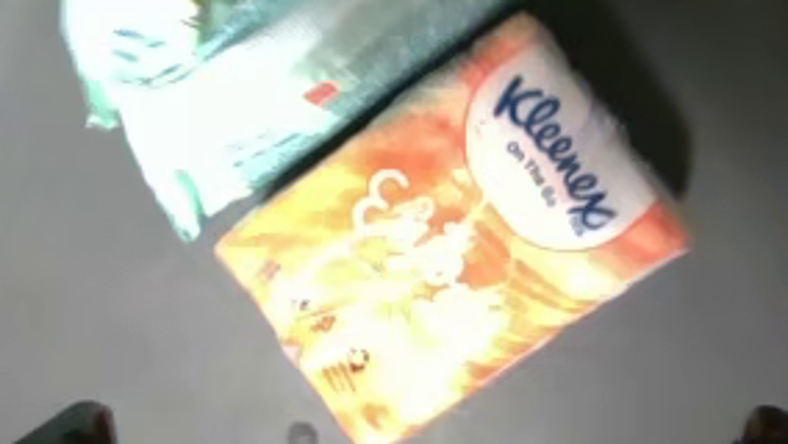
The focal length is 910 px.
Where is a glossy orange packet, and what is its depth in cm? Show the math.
Location: (481, 217)
Edge pixels: (290, 352), (614, 123)
Size in the image = √((614 − 290)² + (352 − 123)²) = 397 px
True size ≈ 7.2 cm
Depth = focal length × true size ÷ size in the image = 910 × 7.2 ÷ 397 = 16.5 cm
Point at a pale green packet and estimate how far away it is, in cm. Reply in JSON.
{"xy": [253, 12], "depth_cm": 14.9}
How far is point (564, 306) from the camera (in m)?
0.157
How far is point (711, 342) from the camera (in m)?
0.178
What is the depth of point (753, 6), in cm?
17.5
